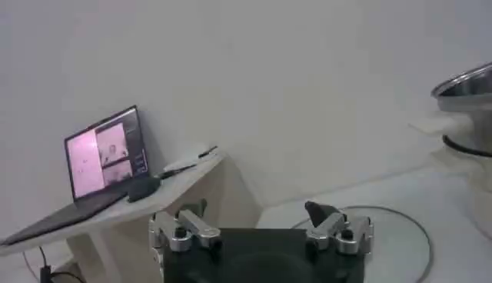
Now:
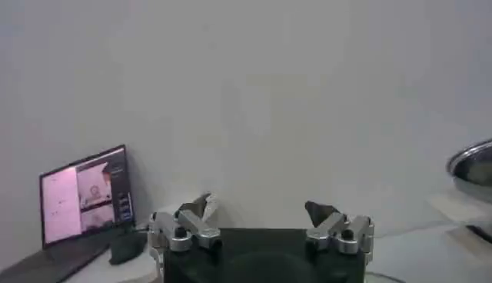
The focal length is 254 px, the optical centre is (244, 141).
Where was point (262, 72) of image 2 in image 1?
[260, 23]
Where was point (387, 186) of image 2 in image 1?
[387, 130]
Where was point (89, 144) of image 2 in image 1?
[104, 107]
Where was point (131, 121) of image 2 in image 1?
[140, 82]
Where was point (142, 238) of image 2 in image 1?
[156, 182]
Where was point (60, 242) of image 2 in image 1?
[87, 195]
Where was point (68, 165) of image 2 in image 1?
[87, 128]
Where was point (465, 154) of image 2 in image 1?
[454, 81]
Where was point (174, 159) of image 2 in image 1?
[182, 116]
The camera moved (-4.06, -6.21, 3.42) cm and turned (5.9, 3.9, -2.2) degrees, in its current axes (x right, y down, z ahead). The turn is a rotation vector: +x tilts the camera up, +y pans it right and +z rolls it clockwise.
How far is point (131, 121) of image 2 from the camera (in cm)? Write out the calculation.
Same point in image 1: (140, 82)
Lens distortion: small
Corrected for the turn = (140, 82) rotated by (-5.9, -3.9, 2.2) degrees = (123, 103)
Parallax in y = 103 − 121 = -18 px
Pixels from centre = 103 − 141 = -38 px
Depth = (focal length × move down − pixels from centre × move ahead) / parallax = (254 × (-6.21) − (-38) × 3.42) / (-18) = (-1577.34 − (-129.96)) / (-18) = -1447.38 / (-18) = 80.4 cm
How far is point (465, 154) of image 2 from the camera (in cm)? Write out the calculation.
Same point in image 1: (454, 81)
Lens distortion: small
Corrected for the turn = (454, 81) rotated by (-5.9, -3.9, 2.2) degrees = (425, 118)
Parallax in x = 425 − 465 = -40 px
Pixels from centre = 425 − 244 = 181 px
Depth = (focal length × move right − pixels from centre × move ahead) / parallax = (254 × (-4.06) − 181 × 3.42) / (-40) = (-1031.24 − 619.02) / (-40) = -1650.26 / (-40) = 41.3 cm
